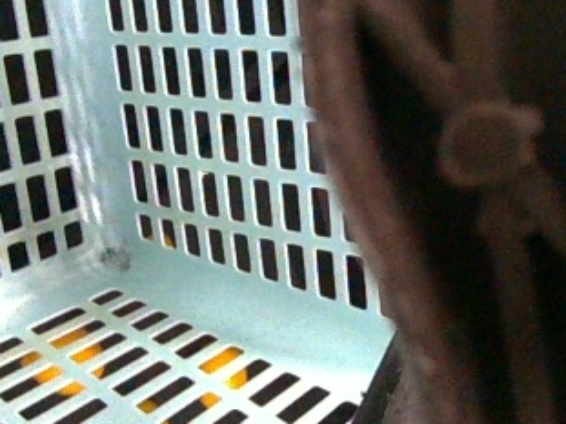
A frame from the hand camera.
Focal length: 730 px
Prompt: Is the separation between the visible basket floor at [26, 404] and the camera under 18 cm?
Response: No

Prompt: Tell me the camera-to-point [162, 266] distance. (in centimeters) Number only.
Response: 34.8

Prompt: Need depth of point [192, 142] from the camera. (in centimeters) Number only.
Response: 31.8

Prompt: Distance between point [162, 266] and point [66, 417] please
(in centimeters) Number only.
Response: 8.5

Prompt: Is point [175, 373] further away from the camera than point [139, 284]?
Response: No

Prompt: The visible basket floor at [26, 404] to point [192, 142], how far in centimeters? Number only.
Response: 11.8

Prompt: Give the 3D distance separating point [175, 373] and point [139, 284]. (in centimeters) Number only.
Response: 6.2

